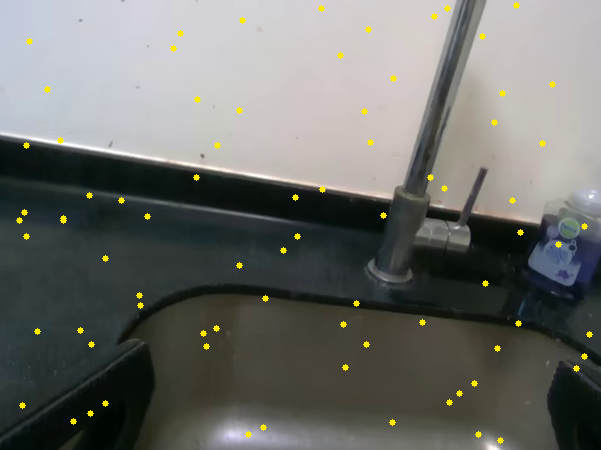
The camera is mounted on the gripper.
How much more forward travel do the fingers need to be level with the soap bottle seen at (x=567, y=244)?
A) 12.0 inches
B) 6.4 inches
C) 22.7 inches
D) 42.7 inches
A)
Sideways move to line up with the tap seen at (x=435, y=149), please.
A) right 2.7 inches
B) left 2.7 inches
A)
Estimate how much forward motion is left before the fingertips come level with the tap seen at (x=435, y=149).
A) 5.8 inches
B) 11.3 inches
B)
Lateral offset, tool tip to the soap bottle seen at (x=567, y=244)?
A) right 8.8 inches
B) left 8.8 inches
A)
